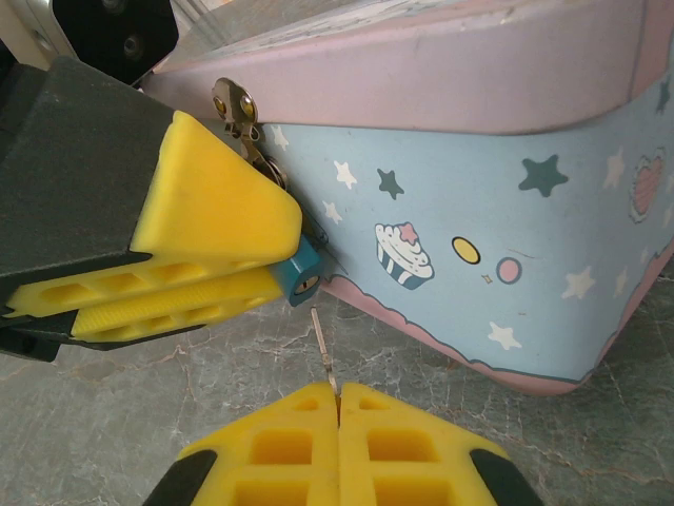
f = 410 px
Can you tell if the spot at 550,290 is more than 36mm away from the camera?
yes

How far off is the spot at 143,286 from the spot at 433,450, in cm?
My estimate is 7.4cm.

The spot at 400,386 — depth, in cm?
The camera is 17.1cm from the spot at 400,386.

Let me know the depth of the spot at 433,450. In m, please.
It's about 0.067m away.

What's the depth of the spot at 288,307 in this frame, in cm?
Estimated at 23.0cm.

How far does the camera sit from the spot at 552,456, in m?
Approximately 0.131m.

